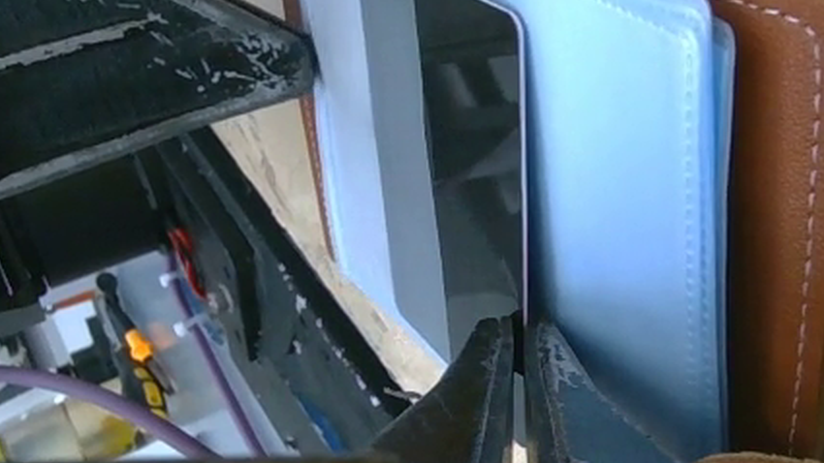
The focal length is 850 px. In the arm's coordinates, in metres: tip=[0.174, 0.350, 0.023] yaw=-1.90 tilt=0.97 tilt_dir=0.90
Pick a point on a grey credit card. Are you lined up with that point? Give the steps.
Grey credit card: pixel (464, 31)
Where the gripper would land if lowered straight down: (583, 317)
Error right in the image ≈ -0.017 m
Error up in the image ≈ 0.052 m
Image right, in the arm's axes = (cos(yaw), sin(yaw)) = (cos(-1.90), sin(-1.90)) = (-0.323, -0.946)
Image up, in the arm's axes = (-sin(yaw), cos(yaw)) = (0.946, -0.323)
Move = error right · image right + error up · image up = -0.017 · (-0.323, -0.946) + 0.052 · (0.946, -0.323) = (0.055, -0.001) m
New position = tip + move = (0.174, 0.350) + (0.055, -0.001) = (0.229, 0.349) m
Length of the move = √(0.055² + (-0.001)²) = 0.055 m
Lined up (within 0.02 m)? 0.055 ≥ 0.02, so no
